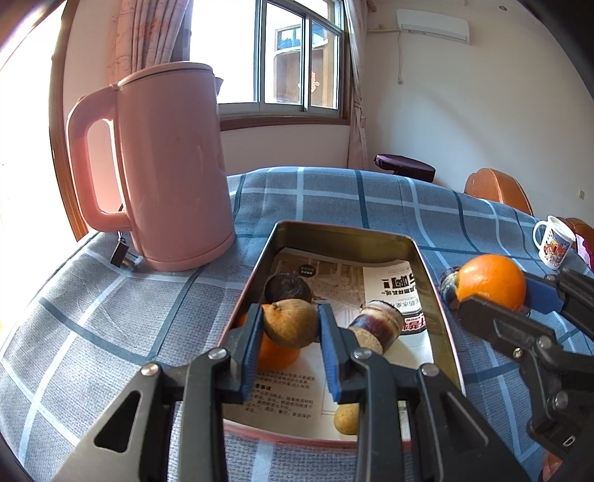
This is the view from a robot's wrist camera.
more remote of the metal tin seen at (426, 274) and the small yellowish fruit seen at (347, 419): the metal tin
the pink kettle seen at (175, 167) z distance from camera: 7.8 inches
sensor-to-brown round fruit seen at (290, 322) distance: 4.1 inches
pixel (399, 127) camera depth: 79.0 inches
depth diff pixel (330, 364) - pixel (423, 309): -3.8 inches
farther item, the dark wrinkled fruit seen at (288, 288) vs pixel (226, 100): pixel (226, 100)
